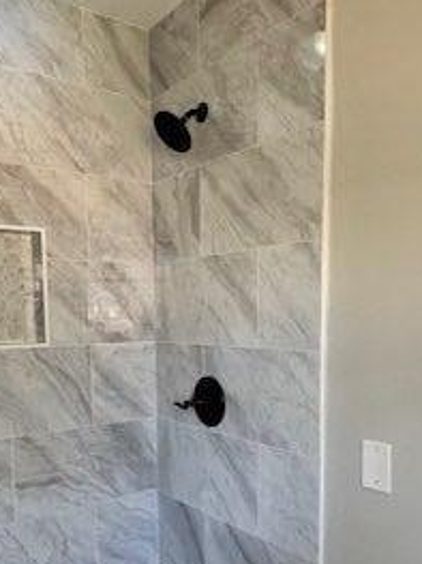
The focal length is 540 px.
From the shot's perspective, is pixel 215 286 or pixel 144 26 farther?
pixel 144 26

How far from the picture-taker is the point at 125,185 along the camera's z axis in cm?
209

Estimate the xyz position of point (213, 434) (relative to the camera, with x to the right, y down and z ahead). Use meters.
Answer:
(0.00, 0.54, 1.80)

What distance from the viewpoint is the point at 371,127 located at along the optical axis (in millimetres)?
1402

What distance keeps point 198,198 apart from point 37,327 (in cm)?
71

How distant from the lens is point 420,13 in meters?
1.33

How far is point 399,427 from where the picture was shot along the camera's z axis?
1267 mm

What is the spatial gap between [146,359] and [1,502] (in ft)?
2.44

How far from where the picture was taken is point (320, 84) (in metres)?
1.53

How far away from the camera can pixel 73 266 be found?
76.4 inches

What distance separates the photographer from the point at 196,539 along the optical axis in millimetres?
1862

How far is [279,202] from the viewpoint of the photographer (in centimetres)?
162

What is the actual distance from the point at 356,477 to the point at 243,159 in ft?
3.27

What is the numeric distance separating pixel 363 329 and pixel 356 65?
65 cm

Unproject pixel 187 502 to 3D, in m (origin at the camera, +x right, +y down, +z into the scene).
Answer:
(-0.09, 0.85, 1.91)

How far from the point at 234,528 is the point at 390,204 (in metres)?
1.12

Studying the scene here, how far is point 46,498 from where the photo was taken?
1.81 meters

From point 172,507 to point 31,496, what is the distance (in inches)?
21.5

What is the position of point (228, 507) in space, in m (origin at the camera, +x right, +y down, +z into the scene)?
(0.06, 0.78, 1.72)
